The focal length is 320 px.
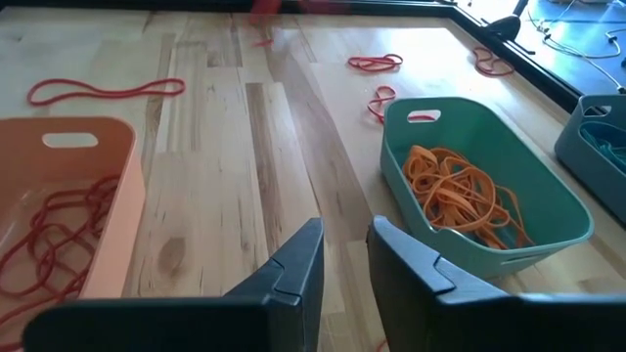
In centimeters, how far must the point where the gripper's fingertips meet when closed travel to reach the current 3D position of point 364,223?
14.9

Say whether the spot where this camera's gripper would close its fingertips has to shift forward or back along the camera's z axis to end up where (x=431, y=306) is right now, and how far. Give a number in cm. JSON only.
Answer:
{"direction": "back", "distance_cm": 5.0}

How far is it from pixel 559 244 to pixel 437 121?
0.15 metres

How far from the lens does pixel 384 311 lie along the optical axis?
0.280 feet

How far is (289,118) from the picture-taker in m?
0.34

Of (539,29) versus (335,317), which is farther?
(539,29)

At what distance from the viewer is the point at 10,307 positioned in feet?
0.59

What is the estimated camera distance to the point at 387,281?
0.271 ft

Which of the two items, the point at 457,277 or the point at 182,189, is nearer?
the point at 457,277

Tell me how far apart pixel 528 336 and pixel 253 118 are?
318mm

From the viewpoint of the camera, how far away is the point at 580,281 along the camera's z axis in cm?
23.9

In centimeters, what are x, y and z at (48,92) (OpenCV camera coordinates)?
(-27.8, -8.7, 32.4)

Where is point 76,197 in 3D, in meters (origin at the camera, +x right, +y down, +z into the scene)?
(-0.181, 0.015, 0.235)

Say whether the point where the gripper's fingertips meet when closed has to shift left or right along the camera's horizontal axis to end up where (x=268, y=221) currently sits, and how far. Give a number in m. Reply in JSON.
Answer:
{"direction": "left", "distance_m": 0.049}

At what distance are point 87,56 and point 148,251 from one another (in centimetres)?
30.2

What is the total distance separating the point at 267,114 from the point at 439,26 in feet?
1.37

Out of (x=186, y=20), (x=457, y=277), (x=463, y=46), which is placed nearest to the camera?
(x=457, y=277)

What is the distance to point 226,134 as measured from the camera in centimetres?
31.0

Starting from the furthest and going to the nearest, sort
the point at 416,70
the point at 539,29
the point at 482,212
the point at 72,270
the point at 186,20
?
1. the point at 539,29
2. the point at 186,20
3. the point at 416,70
4. the point at 482,212
5. the point at 72,270

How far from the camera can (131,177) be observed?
7.91 inches

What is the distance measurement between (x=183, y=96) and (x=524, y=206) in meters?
0.34

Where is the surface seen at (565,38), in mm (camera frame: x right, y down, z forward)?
(2301, -1288, 2943)

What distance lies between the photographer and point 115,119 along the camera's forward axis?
21.6cm

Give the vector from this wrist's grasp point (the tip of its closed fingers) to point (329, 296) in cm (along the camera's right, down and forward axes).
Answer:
(-0.4, 6.1, 10.1)

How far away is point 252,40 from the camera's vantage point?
456 millimetres

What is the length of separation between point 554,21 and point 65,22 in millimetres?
4177

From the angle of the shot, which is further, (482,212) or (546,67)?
(546,67)
